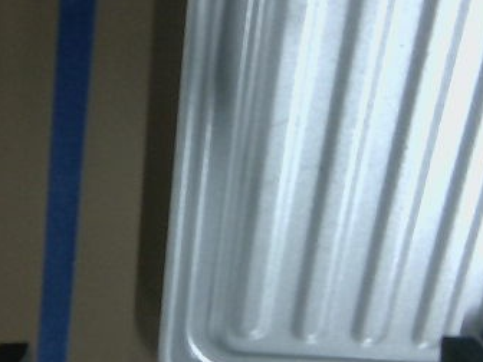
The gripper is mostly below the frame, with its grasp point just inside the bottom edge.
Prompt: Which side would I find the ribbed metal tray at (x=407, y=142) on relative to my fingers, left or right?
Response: Right.

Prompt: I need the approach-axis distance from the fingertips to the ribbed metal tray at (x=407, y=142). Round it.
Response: Around 4 centimeters to go.

